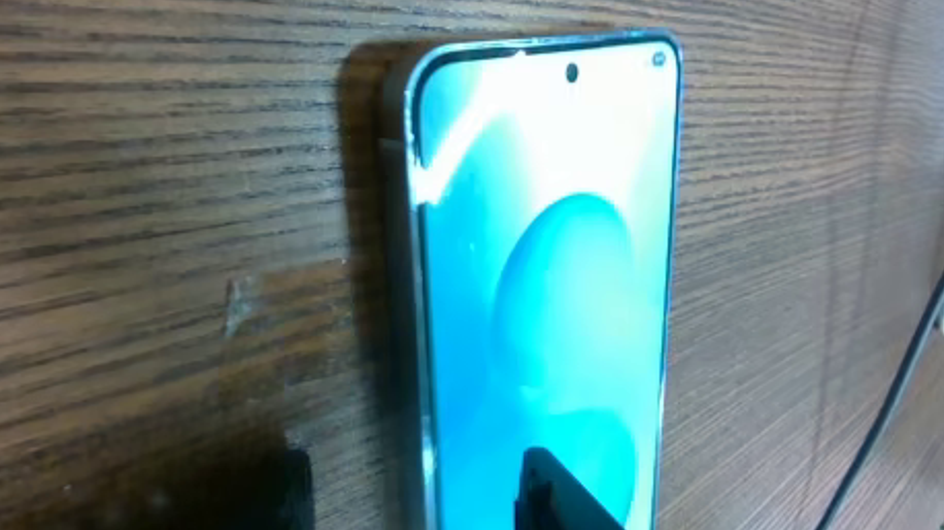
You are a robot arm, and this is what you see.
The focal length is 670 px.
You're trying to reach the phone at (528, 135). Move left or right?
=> Right
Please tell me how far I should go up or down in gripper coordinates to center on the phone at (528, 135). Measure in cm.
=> 4.2 cm up
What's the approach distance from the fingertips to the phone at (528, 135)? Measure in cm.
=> 3.1 cm
